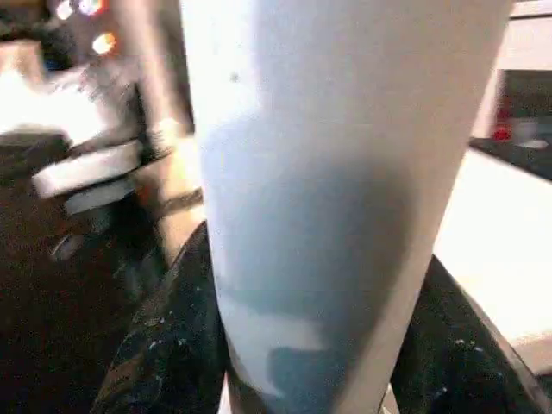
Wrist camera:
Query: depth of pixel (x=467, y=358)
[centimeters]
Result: 6.1cm
